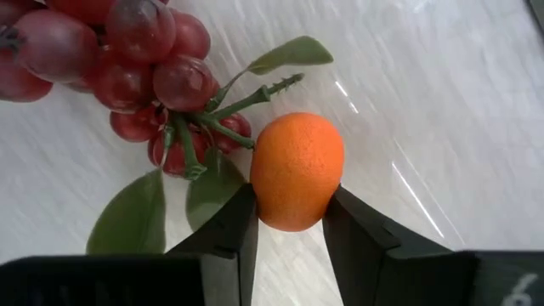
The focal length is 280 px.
Seen from the camera, the small orange tangerine lies at a depth of 8.9 cm.
Edge to edge, the small orange tangerine spans 3.1 cm.
